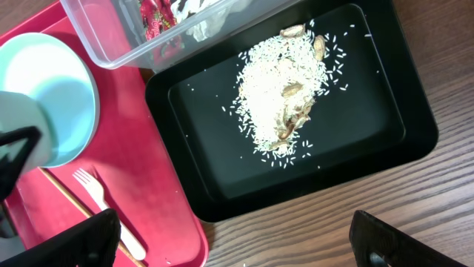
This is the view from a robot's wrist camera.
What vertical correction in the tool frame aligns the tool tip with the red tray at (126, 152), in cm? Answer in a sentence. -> The up/down move of the end effector in its own frame that lines it up with the red tray at (126, 152) is 9.3 cm down.
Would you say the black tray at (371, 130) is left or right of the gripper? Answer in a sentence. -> To center on the black tray at (371, 130), the arm must translate right.
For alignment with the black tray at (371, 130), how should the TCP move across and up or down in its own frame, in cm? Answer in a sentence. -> The alignment correction needed for the black tray at (371, 130) in the gripper's own frame is 15.4 cm to the right and 3.9 cm down.
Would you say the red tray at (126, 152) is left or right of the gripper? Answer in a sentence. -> To center on the red tray at (126, 152), the arm must translate left.
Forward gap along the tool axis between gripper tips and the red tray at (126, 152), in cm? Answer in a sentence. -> The fingertips would draw level with the red tray at (126, 152) after a forward move of 22.1 cm.
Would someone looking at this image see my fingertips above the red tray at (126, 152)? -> No.
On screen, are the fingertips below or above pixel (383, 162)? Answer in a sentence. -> The fingertips appear below pixel (383, 162) in the camera image.
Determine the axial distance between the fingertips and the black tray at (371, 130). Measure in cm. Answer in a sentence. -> Ignoring sideways offset, the black tray at (371, 130) is ahead of the fingertips along the tool axis by 17.8 cm.
